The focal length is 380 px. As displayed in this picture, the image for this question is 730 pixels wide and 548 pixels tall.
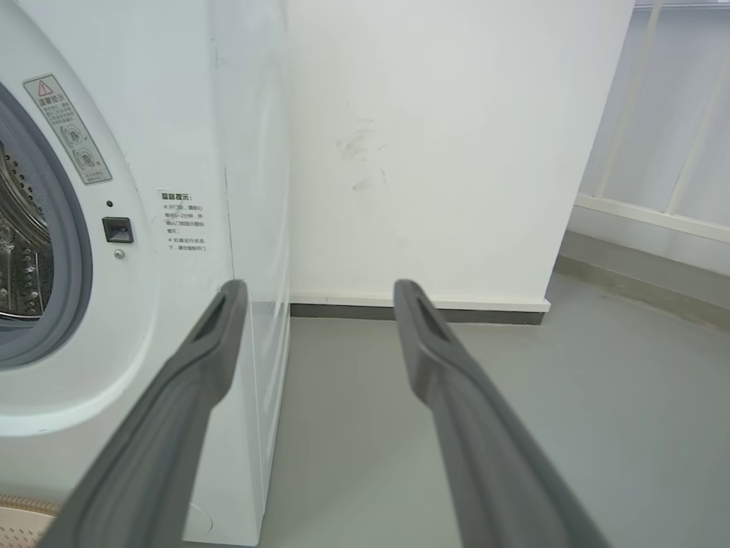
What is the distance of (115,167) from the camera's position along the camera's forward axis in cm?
27.4

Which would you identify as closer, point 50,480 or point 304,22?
point 50,480

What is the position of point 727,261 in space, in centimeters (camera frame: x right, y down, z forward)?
(124.6, -4.3, 140.2)

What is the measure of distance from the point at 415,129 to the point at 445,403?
87.8cm

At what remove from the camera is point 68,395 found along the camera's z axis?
0.383 m

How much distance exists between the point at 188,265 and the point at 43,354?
226 millimetres

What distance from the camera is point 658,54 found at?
1.278 meters

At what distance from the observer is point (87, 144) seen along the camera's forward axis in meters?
0.264

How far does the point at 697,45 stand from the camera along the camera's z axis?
1212 millimetres

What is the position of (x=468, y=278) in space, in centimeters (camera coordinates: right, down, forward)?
(27.7, 1.2, 105.4)

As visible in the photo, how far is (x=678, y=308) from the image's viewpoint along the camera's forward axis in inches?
49.45

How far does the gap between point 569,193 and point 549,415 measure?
1.707ft

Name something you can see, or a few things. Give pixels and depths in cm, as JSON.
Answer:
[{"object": "pale railing", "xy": [690, 221], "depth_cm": 136.3}, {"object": "white wall", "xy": [440, 151], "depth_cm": 90.3}]

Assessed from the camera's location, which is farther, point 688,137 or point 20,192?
point 688,137

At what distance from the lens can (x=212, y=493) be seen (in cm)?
44.4

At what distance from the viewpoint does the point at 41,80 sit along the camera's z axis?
0.241m

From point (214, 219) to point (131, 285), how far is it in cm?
12.0

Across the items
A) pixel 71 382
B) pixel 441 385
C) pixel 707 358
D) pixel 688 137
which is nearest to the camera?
pixel 441 385
